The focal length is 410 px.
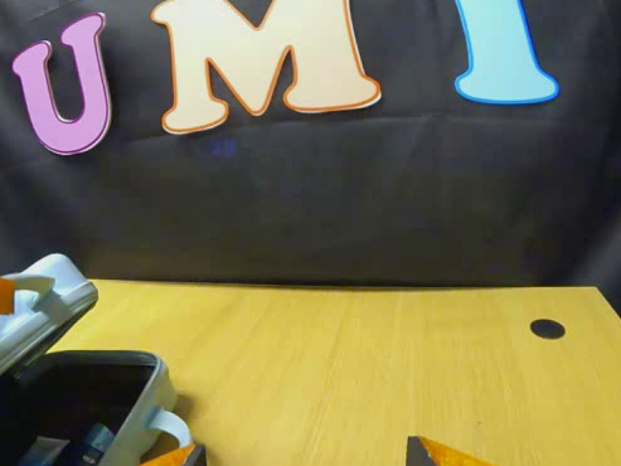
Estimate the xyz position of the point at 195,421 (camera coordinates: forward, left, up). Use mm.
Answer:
(424, 140, -255)

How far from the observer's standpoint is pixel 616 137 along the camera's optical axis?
0.56 meters

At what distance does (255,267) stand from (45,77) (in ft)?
2.17

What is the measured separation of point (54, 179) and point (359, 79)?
671 mm

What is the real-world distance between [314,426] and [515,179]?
53.6 centimetres

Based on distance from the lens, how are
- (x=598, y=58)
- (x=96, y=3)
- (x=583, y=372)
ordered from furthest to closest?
(x=96, y=3) → (x=598, y=58) → (x=583, y=372)

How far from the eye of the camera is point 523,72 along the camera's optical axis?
55.8 centimetres

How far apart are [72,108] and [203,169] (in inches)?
13.26

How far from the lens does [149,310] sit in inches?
27.96

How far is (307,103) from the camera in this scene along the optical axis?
0.63 m

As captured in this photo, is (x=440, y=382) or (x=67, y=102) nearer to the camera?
(x=440, y=382)

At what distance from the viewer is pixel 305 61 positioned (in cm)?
61.1

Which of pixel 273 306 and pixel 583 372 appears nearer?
pixel 583 372

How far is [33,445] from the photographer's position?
0.34 meters

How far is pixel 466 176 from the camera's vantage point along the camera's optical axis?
0.63 meters

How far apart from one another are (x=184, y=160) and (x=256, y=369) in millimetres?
433

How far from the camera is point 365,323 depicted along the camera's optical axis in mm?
618

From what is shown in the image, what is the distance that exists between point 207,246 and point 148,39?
47.6cm

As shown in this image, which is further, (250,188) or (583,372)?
(250,188)

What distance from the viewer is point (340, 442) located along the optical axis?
0.38m

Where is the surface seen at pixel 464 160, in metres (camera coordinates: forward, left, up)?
(0.621, -0.251, 0.140)

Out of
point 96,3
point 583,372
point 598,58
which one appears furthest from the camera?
point 96,3

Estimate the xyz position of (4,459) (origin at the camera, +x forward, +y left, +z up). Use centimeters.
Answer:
(29.6, 36.4, -28.6)
